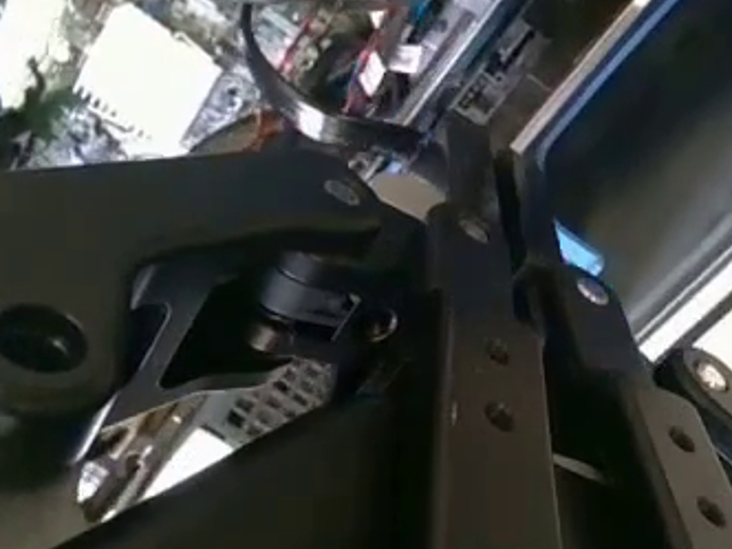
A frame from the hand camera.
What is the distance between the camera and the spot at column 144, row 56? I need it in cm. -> Its depth is about 33.2 cm.
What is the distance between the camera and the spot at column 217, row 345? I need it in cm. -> Its depth is about 10.9 cm.
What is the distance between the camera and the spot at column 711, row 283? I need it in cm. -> Its depth is about 17.0 cm.
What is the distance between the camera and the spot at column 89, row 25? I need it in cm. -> Its depth is about 33.7 cm.
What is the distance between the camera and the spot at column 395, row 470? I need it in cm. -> Its depth is about 8.4 cm.
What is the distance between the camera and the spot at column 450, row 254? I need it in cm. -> Its depth is about 10.9 cm.
